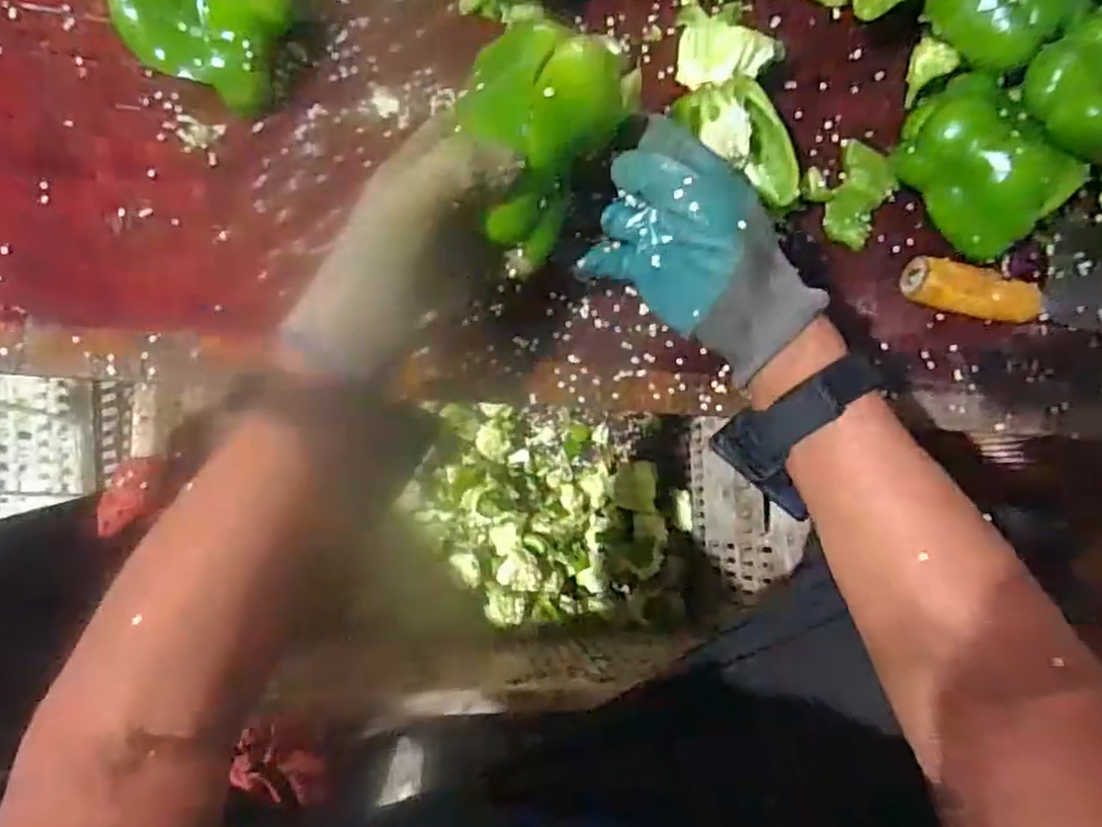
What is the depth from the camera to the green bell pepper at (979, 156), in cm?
45.2
